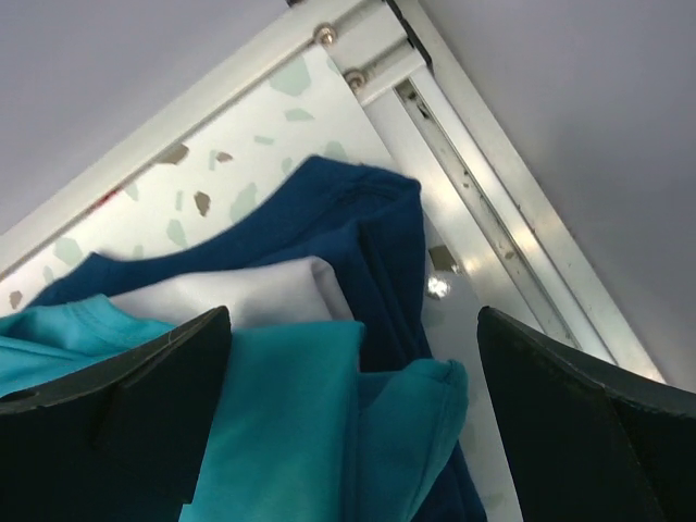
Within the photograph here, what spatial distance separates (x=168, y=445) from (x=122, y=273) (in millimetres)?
153

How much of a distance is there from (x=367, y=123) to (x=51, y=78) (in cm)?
14.4

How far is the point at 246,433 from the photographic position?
0.128 meters

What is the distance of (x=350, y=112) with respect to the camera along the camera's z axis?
202 millimetres

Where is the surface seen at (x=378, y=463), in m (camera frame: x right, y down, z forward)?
(0.007, 0.059, 0.128)

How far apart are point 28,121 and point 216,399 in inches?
6.90

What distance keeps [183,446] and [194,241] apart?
13.1cm

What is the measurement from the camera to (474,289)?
190 mm

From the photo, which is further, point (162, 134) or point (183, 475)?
point (162, 134)

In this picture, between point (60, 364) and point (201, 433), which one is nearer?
point (201, 433)

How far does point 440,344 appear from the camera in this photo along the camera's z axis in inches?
7.52

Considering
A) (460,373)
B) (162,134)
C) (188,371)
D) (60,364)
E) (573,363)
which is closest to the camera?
(573,363)

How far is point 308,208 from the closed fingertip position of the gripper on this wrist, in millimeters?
70

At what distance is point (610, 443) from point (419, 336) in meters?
0.105

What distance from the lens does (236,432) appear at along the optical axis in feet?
0.422

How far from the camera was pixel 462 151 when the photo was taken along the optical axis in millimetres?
210

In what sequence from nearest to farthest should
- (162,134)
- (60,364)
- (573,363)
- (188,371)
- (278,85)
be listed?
(573,363) < (188,371) < (60,364) < (278,85) < (162,134)

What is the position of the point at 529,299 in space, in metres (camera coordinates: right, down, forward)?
(0.082, 0.015, 0.202)

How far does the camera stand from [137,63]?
20.7 centimetres

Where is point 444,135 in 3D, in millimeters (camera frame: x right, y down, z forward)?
(44, -66, 213)

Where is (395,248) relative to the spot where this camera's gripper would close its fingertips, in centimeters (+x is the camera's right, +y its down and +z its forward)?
(1.6, -2.5, 1.8)

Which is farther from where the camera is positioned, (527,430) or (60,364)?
(60,364)

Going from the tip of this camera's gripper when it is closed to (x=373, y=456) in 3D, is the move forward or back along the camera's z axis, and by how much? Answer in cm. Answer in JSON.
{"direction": "back", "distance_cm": 2.1}

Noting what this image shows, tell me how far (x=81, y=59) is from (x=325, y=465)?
0.201m

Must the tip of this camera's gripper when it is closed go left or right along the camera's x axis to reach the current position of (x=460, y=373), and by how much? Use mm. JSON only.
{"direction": "right", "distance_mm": 37}

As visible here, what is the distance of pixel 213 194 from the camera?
21.8 cm

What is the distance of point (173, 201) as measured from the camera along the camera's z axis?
8.80 inches
